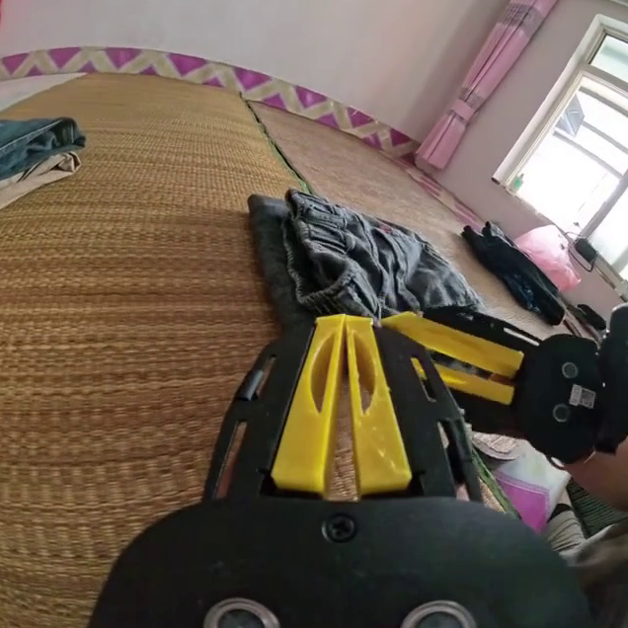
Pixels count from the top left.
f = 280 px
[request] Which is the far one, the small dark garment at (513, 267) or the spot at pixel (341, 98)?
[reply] the spot at pixel (341, 98)
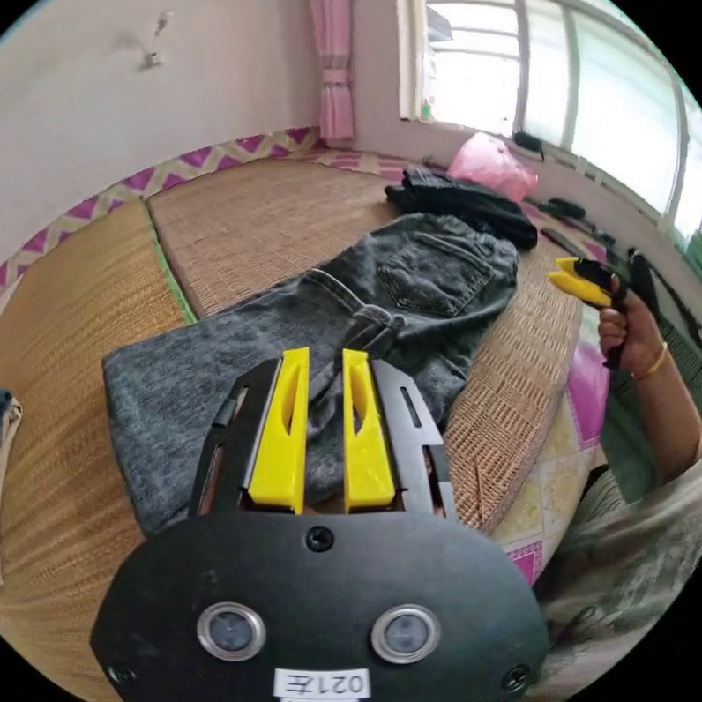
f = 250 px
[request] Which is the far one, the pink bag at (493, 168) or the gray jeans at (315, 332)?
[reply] the pink bag
